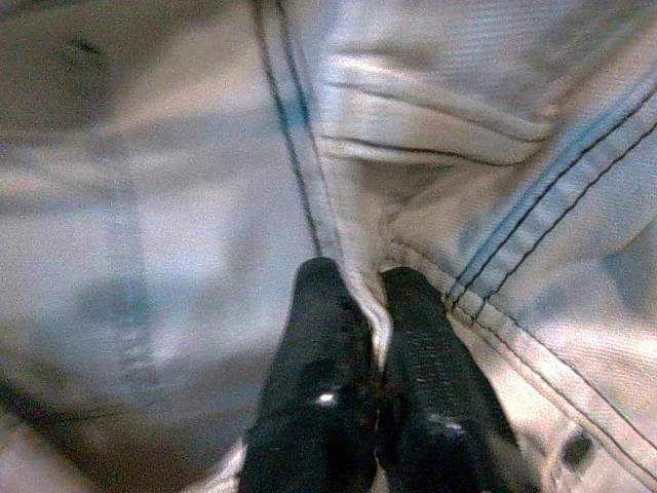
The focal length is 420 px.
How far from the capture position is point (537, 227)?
8.8 centimetres

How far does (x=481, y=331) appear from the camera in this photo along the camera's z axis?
95 millimetres

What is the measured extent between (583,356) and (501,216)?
33 millimetres

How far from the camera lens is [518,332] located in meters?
0.092

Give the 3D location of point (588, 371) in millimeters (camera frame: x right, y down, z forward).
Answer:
(53, 27, 84)

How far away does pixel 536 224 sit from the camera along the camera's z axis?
0.290 feet

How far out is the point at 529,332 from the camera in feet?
0.300

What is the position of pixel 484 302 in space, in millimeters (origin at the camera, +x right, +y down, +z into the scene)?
(35, 14, 95)

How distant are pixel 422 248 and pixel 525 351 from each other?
0.105 feet

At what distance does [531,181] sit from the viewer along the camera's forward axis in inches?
3.42

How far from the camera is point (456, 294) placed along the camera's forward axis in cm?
9.8

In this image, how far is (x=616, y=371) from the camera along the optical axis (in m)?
0.082

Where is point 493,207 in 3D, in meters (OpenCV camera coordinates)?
(0.036, -0.007, 0.092)

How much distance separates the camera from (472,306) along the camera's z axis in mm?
96
